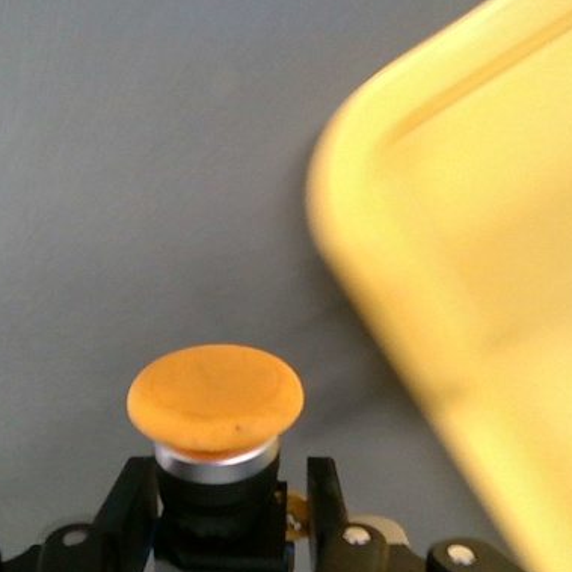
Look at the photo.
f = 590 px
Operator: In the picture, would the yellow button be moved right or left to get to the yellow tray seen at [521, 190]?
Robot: right
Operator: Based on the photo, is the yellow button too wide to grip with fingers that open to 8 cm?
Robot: nope
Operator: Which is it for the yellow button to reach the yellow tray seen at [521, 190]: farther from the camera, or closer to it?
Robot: farther
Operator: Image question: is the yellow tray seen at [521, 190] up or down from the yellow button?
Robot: up
